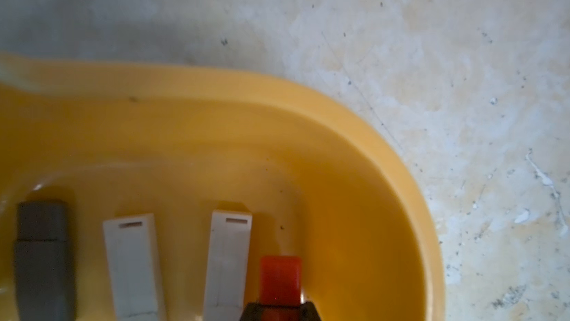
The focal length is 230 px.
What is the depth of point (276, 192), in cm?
11.2
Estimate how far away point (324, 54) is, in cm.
11.3
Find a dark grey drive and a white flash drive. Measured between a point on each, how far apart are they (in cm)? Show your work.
Dark grey drive: pixel (43, 271), depth ≈ 9.5 cm
White flash drive: pixel (229, 275), depth ≈ 10.5 cm
Offset in the image plane ≈ 7.4 cm
Depth offset = 10.5 - 9.5 = 1.0 cm
Straight-line distance = √(offset in the image plane² + depth offset²) = √(7.4² + 1.0²) = 7.5 cm
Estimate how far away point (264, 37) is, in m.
0.109
